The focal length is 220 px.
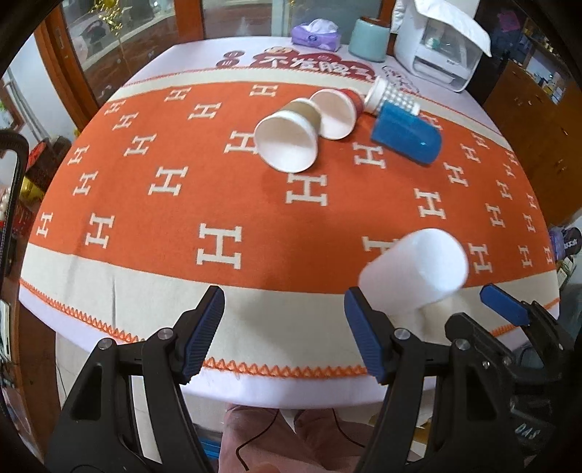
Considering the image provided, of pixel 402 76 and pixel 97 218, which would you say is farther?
pixel 402 76

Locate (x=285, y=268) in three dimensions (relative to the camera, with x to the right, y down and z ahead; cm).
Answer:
(0.0, 3.9, 21.9)

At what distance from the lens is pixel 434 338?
18.8 cm

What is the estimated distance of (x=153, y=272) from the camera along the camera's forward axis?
20.7 centimetres

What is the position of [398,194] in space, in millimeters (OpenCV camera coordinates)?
(149, -46, 268)

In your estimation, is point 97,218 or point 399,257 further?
point 97,218

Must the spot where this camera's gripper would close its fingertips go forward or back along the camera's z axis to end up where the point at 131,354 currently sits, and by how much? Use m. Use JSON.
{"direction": "back", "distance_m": 0.069}

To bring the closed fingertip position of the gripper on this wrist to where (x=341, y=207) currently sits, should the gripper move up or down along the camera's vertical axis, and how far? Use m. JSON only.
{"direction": "up", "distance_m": 0.060}

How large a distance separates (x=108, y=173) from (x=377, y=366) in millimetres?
394

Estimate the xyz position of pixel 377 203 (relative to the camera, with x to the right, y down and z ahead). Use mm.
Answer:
(113, -31, 259)

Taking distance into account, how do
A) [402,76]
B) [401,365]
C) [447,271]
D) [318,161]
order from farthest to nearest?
[402,76] → [318,161] → [447,271] → [401,365]

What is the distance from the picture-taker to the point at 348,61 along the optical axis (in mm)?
472

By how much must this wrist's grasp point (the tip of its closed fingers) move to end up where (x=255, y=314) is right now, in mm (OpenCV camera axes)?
(-28, 45, 67)

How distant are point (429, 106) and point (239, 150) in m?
0.47

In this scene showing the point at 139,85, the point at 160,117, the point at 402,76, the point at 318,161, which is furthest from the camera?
the point at 402,76

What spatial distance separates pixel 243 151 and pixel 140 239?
6.81 inches

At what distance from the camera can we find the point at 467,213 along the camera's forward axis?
26.5cm

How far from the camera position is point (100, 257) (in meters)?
0.21

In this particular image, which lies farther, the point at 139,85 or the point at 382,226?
the point at 139,85

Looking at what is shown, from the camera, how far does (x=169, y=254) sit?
0.22 metres

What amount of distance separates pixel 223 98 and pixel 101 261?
12.88 inches

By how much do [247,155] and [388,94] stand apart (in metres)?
0.25

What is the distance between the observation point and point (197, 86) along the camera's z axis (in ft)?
1.20

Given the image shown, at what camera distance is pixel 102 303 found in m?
0.18

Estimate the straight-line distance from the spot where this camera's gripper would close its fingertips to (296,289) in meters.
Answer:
0.08

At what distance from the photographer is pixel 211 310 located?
99 millimetres
